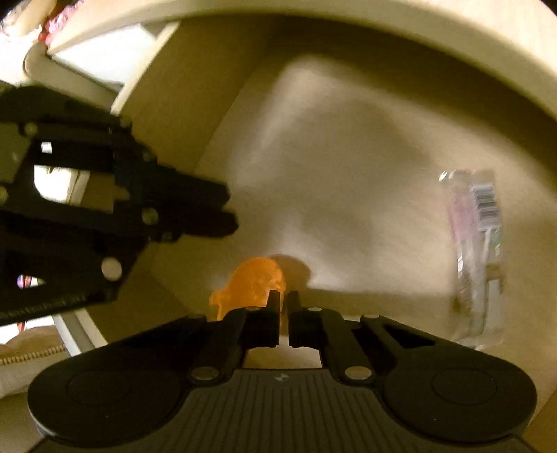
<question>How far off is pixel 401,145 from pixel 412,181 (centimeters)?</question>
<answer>2.6 cm</answer>
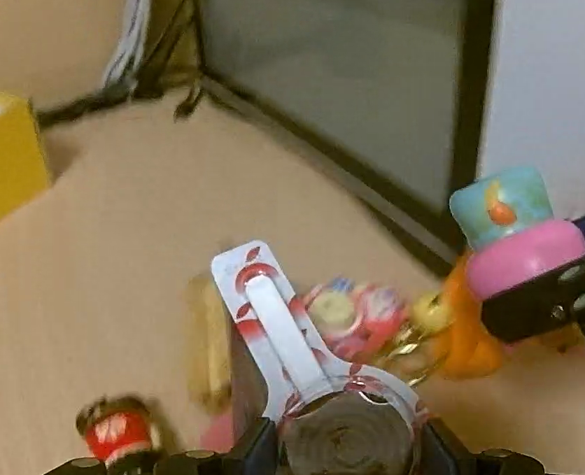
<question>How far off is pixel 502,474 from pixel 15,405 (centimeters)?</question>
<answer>23.4 cm</answer>
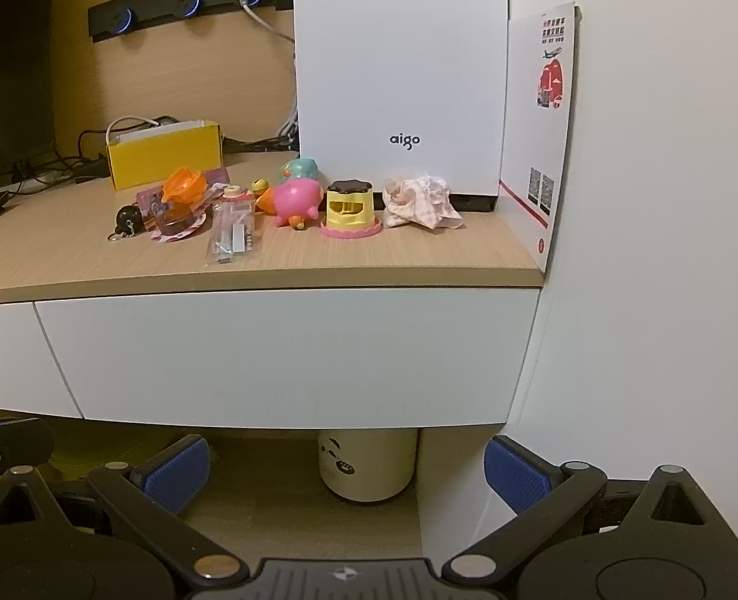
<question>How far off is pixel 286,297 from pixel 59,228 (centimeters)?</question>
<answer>36.3 cm</answer>
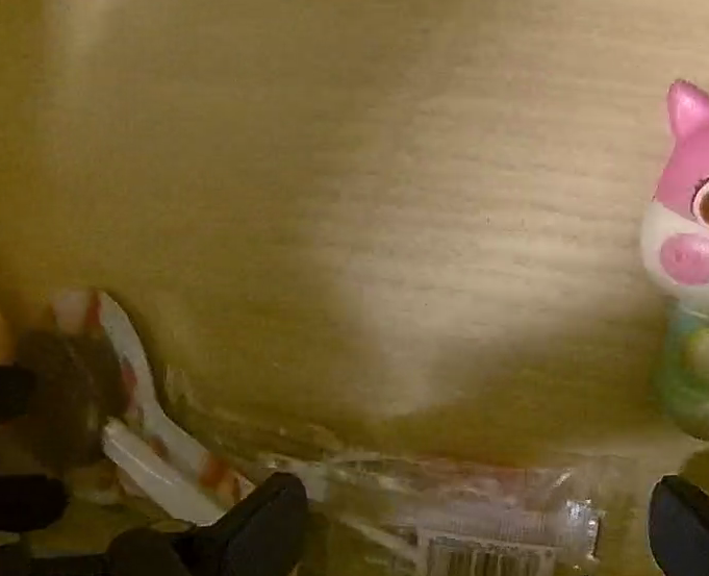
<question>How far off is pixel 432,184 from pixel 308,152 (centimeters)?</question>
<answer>3.2 cm</answer>
